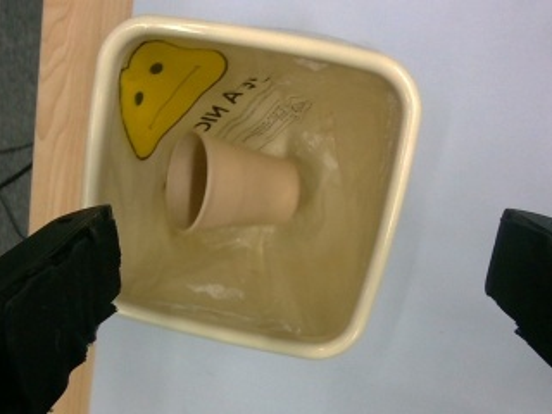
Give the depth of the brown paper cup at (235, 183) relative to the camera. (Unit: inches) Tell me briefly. Maybe 9.4 inches.
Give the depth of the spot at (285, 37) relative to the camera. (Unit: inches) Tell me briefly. Maybe 6.7 inches.
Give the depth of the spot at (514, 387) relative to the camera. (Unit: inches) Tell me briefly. Maybe 13.4 inches.
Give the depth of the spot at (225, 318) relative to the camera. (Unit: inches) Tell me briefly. Maybe 8.3 inches.
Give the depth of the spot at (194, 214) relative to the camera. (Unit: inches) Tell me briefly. Maybe 10.7 inches.
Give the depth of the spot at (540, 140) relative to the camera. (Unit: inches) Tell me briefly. Maybe 11.9 inches.
